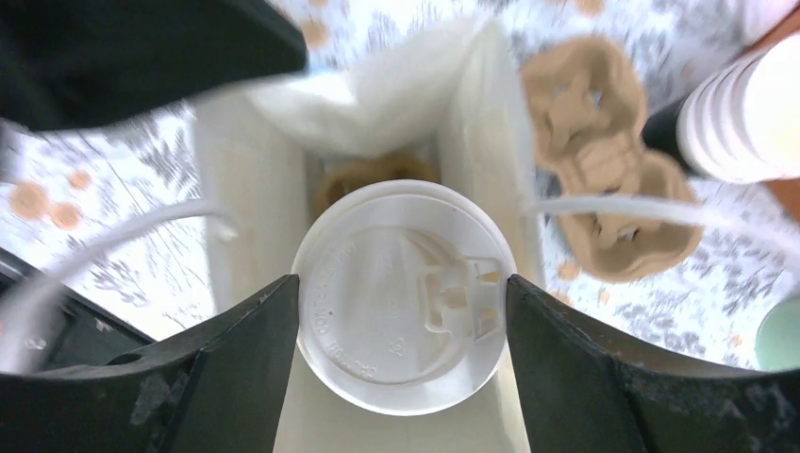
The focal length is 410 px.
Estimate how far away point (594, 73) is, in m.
0.362
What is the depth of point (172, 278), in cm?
41.2
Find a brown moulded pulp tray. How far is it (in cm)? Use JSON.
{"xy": [584, 92], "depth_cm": 38.3}
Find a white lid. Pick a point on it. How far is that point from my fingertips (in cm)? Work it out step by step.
Where the fingertips would meet: pixel (401, 281), depth ~ 14.9 cm
White lid: pixel (404, 266), depth ~ 15.0 cm
Ahead = object depth - fingertip depth = 15.0 - 14.9 = 0.1 cm
Right of the fingertips ~ 0.1 cm
Down from the fingertips ~ -0.5 cm
Distance = sqrt(ahead**2 + right**2 + down**2) = sqrt(0.1**2 + 0.1**2 + (-0.5)**2) = 0.5 cm
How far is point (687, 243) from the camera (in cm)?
34.3
